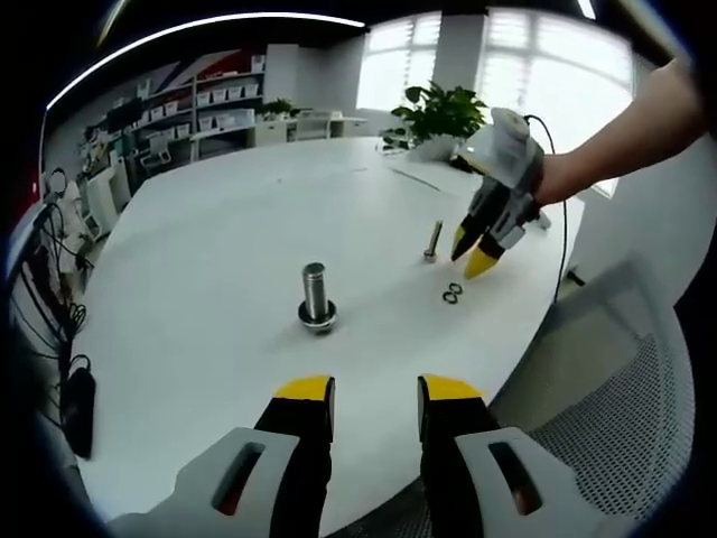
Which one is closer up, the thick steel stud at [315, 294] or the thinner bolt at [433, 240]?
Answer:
The thick steel stud.
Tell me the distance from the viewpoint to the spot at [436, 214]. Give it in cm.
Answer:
45.2 centimeters.
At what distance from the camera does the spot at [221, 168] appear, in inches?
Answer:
24.5 inches.
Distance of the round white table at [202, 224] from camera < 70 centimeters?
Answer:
Yes.
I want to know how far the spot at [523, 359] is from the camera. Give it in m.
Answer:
0.224 meters.
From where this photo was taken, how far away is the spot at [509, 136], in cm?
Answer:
16.3 centimeters.
